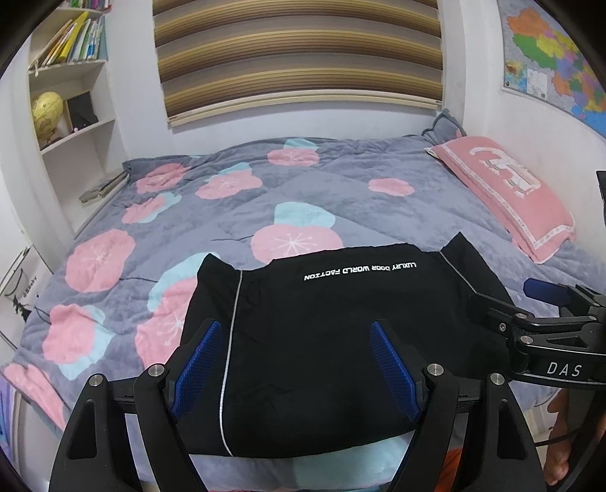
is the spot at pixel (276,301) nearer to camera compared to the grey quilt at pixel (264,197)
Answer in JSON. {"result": true}
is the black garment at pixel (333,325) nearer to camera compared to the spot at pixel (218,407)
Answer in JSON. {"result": false}
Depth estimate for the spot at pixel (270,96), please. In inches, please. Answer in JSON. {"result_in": 34.2}
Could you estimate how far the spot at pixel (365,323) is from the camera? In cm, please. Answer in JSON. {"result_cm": 27.8}
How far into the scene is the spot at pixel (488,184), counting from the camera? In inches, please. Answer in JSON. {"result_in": 24.1}
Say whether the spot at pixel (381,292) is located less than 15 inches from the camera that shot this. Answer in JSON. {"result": true}
